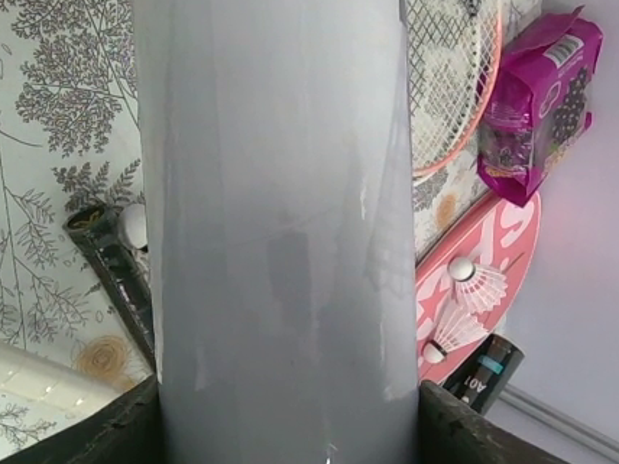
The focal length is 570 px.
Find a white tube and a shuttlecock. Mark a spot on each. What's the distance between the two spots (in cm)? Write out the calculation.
White tube: at (275, 101), depth: about 10.8 cm
Shuttlecock: at (480, 288), depth: about 66.7 cm
Difference in the image plane: about 22.0 cm
Depth difference = 66.7 - 10.8 = 55.9 cm
Straight-line distance = sqrt(difference in the image plane^2 + depth difference^2) = sqrt(22.0^2 + 55.9^2) = 60.1 cm
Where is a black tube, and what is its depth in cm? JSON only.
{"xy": [91, 230], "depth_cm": 31.3}
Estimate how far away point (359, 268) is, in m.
0.113
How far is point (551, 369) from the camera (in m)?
0.990
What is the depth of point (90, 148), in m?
0.319
